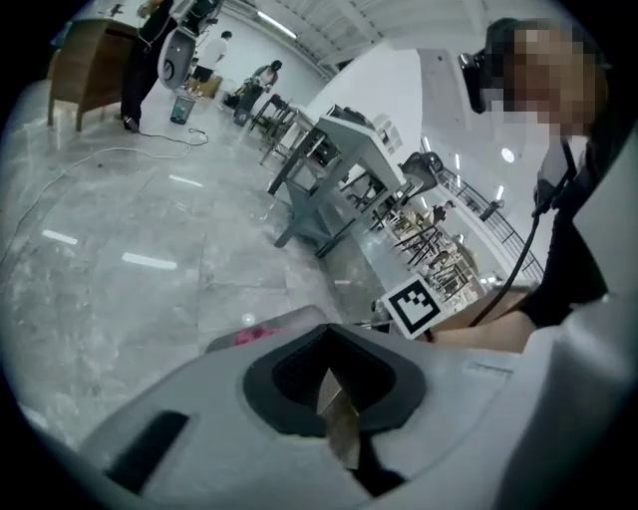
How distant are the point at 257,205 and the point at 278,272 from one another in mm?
565

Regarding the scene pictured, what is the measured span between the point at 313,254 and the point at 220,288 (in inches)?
27.37

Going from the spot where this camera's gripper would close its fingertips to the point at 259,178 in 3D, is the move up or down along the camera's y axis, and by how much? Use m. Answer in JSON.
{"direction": "up", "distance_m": 0.752}

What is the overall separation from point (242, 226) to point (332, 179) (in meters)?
0.56

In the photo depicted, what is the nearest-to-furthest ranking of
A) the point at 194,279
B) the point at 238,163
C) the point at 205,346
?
the point at 205,346 < the point at 194,279 < the point at 238,163

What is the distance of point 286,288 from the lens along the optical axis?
0.76m

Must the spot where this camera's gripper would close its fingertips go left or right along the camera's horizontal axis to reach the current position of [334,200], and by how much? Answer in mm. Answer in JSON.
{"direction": "right", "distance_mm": 51}

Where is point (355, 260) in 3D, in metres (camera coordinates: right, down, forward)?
(0.209, 0.065, 0.970)

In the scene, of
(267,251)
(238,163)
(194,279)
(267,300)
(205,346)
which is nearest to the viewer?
(205,346)

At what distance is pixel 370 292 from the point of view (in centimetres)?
86.6

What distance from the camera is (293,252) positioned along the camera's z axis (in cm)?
98.3

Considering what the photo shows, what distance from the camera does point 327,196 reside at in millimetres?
727

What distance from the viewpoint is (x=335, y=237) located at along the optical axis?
3.380 ft

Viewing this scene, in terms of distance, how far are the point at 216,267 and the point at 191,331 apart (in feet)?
0.90

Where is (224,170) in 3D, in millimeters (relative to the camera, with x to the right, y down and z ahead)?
(-792, -644, 1005)

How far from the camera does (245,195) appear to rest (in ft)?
3.29

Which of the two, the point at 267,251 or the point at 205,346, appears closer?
the point at 205,346

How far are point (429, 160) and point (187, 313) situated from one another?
88.34 inches

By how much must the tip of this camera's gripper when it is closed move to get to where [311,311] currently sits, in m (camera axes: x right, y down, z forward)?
(-0.048, 0.154, 0.381)

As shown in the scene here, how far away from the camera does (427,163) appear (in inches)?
53.11

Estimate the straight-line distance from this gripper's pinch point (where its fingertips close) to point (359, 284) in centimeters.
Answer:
85.7

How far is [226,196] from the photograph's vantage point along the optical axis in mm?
855

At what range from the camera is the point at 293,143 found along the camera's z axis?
6.301 ft

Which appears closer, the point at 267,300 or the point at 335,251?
the point at 267,300

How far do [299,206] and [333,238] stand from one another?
0.33 metres

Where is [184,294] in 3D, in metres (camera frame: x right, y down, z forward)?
(-0.483, 0.153, 0.406)

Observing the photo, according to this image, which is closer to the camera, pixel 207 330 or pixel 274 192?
pixel 207 330
